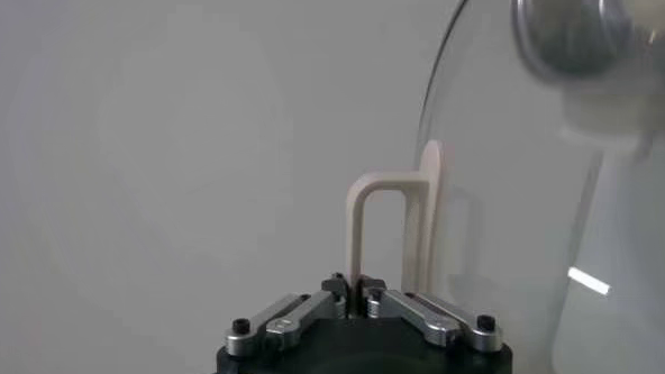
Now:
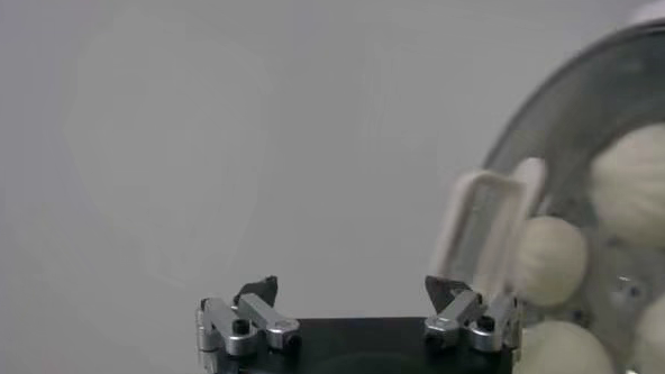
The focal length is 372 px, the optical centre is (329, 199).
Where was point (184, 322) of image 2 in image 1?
[245, 151]
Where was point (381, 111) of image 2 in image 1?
out of view
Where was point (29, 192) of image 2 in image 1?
[67, 48]
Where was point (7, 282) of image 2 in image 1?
[73, 145]
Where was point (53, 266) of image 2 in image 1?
[109, 120]
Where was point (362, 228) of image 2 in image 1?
[412, 2]
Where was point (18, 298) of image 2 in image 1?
[87, 159]
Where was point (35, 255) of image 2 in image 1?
[90, 112]
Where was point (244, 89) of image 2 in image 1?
out of view
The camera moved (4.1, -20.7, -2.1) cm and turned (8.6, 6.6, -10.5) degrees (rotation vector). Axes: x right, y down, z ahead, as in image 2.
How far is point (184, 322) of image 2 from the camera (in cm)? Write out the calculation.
In image 1: (245, 151)
Lens distortion: small
With the camera's turn undone = (245, 151) rotated by (-8.6, -6.6, 10.5) degrees = (205, 187)
Disparity in y = 187 - 322 = -135 px
Pixels from centre = 187 - 199 = -12 px
Depth = (focal length · move down - pixels from centre · move ahead) / disparity = (372 · (-20.7) - (-12) · (-2.1)) / (-135) = (-7700.4 - 25.2) / (-135) = -7725.6 / (-135) = 57.2 cm
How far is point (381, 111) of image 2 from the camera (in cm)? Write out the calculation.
In image 1: out of view, so can't triangulate
Estimated depth ≈ 53.0 cm
